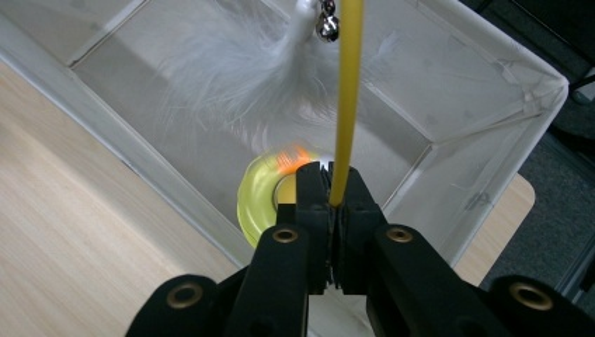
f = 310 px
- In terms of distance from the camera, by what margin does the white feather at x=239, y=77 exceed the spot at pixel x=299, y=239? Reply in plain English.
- Roughly 34.9 centimetres.
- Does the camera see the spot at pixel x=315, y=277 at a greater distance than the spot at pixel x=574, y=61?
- No
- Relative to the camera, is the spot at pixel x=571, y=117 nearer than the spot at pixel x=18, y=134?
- No
